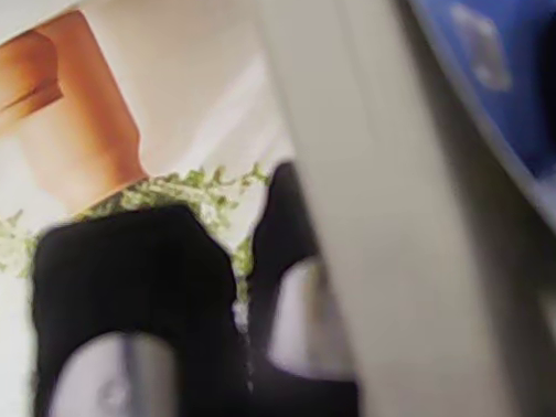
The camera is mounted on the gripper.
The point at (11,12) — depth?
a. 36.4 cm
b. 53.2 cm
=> a
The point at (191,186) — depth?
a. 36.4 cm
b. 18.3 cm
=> a
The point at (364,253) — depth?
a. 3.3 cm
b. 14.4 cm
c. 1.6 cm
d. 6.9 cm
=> d
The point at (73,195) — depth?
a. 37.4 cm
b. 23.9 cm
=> a
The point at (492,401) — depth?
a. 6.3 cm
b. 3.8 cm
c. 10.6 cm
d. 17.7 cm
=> a
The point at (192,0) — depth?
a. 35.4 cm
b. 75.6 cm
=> a
